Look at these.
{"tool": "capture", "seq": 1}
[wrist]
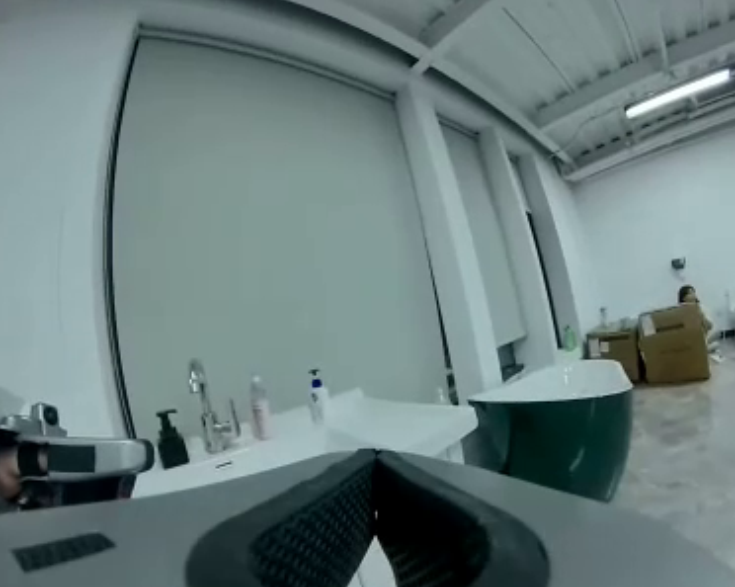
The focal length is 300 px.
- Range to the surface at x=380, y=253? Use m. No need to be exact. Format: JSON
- {"answer_m": 1.5}
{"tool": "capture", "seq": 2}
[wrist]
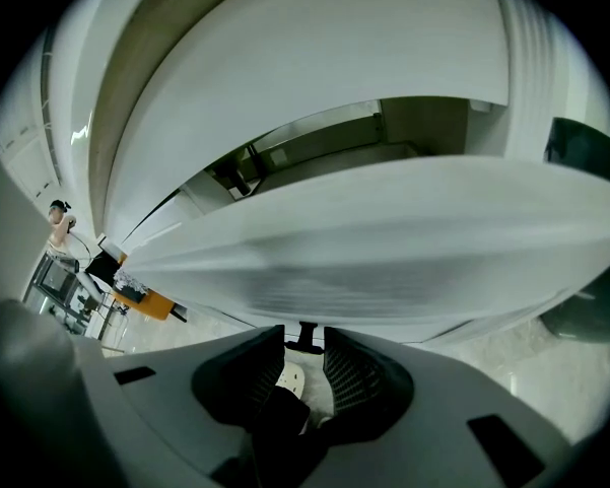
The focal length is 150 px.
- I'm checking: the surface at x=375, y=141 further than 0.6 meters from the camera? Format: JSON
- {"answer": false}
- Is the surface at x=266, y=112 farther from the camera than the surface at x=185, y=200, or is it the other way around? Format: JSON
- {"answer": "surface at x=185, y=200"}
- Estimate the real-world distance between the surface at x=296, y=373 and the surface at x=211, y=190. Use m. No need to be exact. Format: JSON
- {"answer_m": 0.7}
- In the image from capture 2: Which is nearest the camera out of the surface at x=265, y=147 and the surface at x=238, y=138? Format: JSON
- {"answer": "surface at x=238, y=138"}
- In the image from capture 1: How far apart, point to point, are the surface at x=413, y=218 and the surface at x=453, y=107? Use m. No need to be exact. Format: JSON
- {"answer_m": 1.1}
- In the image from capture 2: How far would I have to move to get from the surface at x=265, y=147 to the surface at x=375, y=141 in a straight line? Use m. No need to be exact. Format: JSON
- {"answer_m": 0.4}
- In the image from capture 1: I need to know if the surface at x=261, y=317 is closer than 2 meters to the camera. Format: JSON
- {"answer": true}
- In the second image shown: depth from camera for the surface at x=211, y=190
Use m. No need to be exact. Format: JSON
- {"answer_m": 0.2}
